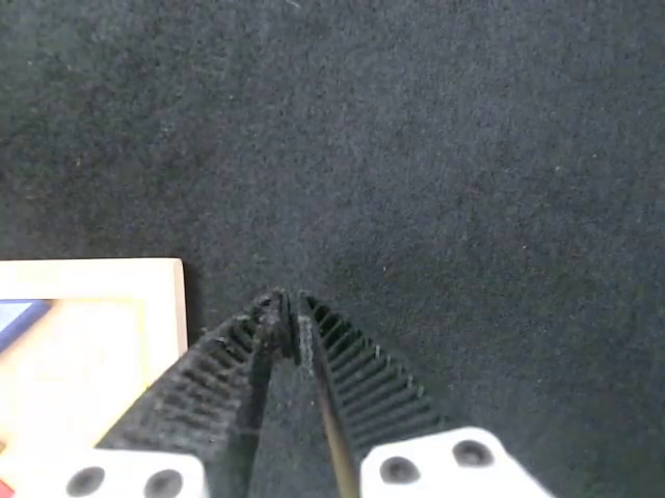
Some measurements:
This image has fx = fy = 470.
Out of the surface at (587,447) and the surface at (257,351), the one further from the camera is the surface at (587,447).
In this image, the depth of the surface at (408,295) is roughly 14.5 centimeters.
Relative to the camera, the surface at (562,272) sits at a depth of 14.4 centimeters.
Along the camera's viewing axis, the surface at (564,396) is 14.8 centimeters out.
